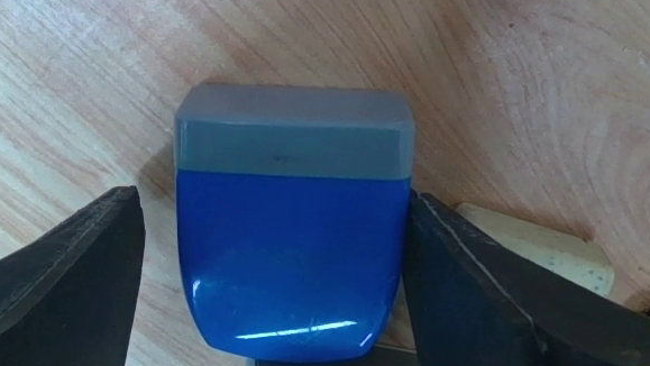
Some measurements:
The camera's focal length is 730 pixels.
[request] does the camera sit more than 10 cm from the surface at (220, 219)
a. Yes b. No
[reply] a
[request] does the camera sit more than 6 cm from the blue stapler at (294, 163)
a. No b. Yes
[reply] b
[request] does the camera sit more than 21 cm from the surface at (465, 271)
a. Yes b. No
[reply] b
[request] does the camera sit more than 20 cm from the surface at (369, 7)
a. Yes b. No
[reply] b
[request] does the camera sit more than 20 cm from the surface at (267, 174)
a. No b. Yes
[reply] a
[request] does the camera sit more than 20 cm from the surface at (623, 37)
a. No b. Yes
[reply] a
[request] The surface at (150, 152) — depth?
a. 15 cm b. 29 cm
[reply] a
